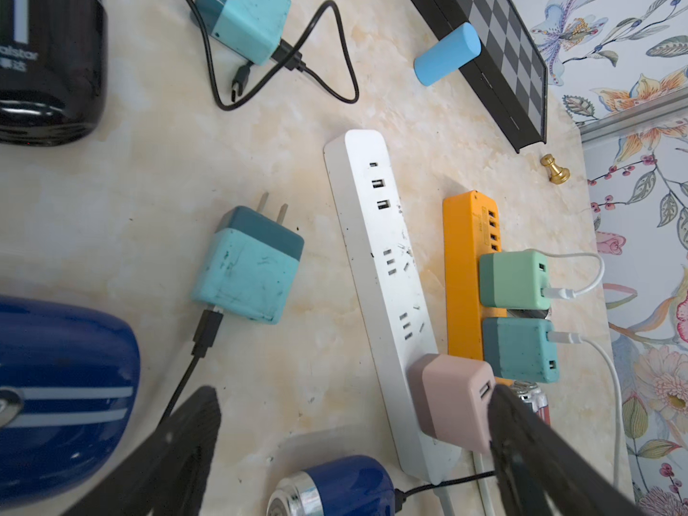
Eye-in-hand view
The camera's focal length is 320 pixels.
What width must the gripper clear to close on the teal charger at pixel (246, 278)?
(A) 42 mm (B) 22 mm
(A) 42 mm
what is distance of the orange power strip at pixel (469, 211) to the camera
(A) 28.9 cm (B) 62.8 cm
(A) 28.9 cm
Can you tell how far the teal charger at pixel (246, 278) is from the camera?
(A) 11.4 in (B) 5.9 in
(B) 5.9 in
